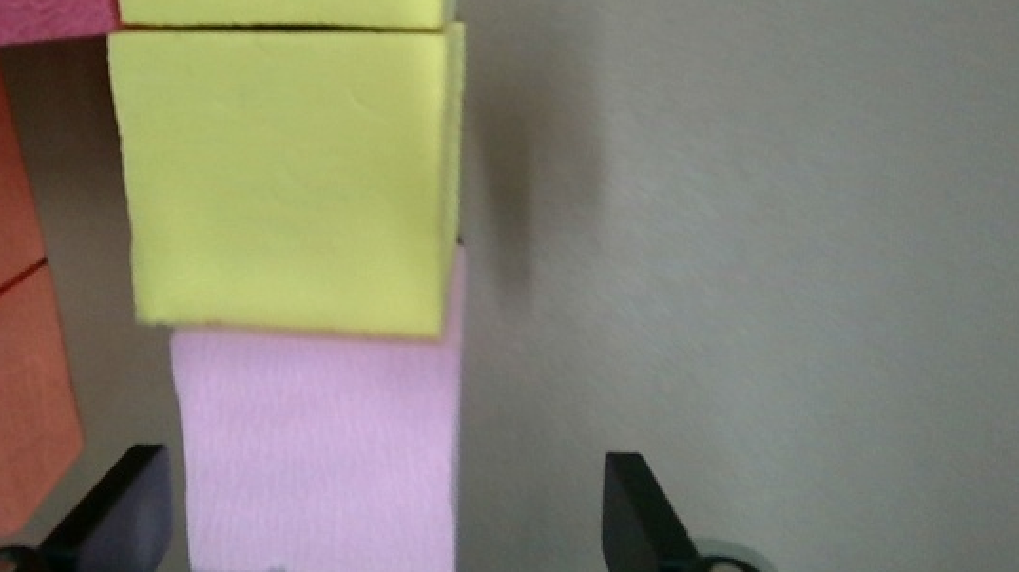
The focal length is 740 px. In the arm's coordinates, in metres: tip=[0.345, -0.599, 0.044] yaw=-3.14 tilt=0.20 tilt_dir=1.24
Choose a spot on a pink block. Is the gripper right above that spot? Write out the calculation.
Pink block: pixel (318, 455)
Going straight down, the gripper lands at: (390, 486)
Offset right in the image ≈ -0.016 m
Offset up in the image ≈ 0.007 m
Image right, in the arm's axes = (cos(yaw), sin(yaw)) = (cos(-3.14), sin(-3.14)) = (-1.000, -0.002)
Image up, in the arm's axes = (-sin(yaw), cos(yaw)) = (0.002, -1.000)
Move = offset right × image right + offset up × image up = -0.016 × (-1.000, -0.002) + 0.007 × (0.002, -1.000) = (0.016, -0.007) m
New position = tip + move = (0.345, -0.599) + (0.016, -0.007) = (0.361, -0.606) m
Distance to move = √(0.016² + (-0.007)²) = 0.017 m
Lined up (within 0.02 m)? 0.017 < 0.02, so yes
